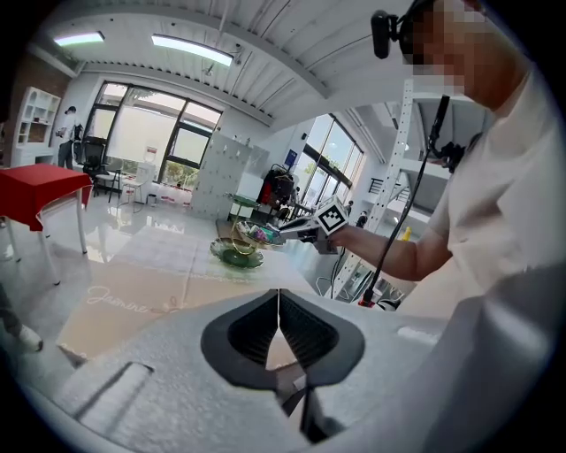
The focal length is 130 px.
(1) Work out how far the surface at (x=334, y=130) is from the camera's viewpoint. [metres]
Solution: 4.142 m
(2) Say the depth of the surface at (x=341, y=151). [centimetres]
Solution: 461.1 cm
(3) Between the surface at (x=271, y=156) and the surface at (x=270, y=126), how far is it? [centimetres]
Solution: 78.3 cm
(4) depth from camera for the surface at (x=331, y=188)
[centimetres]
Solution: 499.4 cm
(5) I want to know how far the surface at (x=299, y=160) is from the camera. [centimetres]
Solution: 399.0 cm
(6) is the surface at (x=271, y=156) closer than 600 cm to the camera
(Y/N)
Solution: Y
